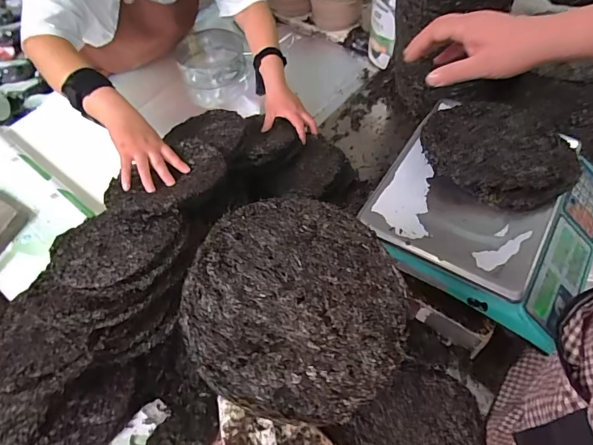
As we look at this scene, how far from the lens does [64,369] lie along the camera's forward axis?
533mm

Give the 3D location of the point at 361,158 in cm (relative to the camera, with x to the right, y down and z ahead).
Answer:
(14.4, -14.2, 93.0)

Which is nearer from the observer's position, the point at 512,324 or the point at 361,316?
the point at 361,316

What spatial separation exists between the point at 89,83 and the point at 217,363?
1.905 feet

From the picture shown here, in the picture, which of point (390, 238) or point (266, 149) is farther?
point (266, 149)

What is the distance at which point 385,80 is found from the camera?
104.6 centimetres

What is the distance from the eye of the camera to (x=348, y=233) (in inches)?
16.36

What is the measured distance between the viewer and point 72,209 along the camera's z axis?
793 millimetres

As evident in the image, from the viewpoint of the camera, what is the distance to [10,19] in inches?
72.94

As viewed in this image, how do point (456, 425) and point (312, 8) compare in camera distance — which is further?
point (312, 8)

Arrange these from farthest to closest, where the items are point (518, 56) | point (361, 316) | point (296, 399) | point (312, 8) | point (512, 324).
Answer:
point (312, 8) > point (512, 324) > point (518, 56) > point (361, 316) > point (296, 399)

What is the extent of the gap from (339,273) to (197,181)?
1.162 feet

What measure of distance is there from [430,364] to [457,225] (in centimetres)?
22.1

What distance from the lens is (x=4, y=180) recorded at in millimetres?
837

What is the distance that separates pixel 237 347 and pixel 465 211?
406 mm

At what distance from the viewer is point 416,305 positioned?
0.653 metres

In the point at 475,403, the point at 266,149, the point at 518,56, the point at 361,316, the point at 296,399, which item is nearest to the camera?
the point at 296,399

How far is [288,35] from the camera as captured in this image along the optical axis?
3.775 ft

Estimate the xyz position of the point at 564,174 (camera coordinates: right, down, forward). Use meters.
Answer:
(0.379, -0.068, 0.600)

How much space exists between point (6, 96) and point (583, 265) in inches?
71.28

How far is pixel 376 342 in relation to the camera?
382 millimetres

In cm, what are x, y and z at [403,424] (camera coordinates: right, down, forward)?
(15.6, 29.3, 61.0)

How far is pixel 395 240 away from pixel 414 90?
19.14 inches
